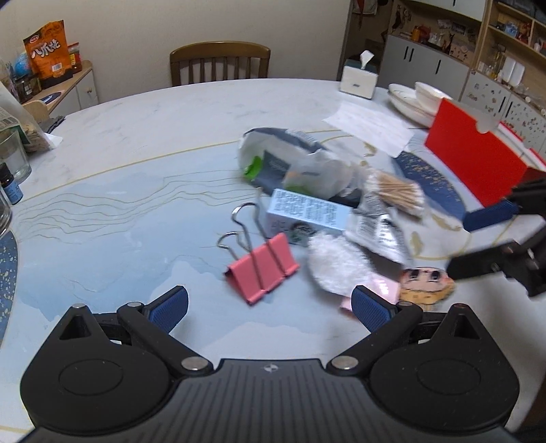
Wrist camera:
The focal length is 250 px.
Input: Roughly how far is the surface at (344, 102) from the surface at (206, 363) in the actual scene, in centimetres? Digits only.
Output: 57
Input: I want to know how far the surface at (220, 72) is from the camera. I need it in centimetres. Digits only.
Output: 104
Input: the depth at the surface at (344, 102), in centimetres? Digits only.
Output: 50
Input: Let me check the distance from the surface at (215, 291) to the surface at (170, 114). I need it in centimetres. Digits only.
Output: 35
Input: How far is the surface at (215, 291) from me, looking through this camera, in centimetres? Digits only.
Output: 19
Input: What is the true 3D distance from the surface at (245, 160) to the surface at (220, 72), in centimetres? Digits only.
Output: 105
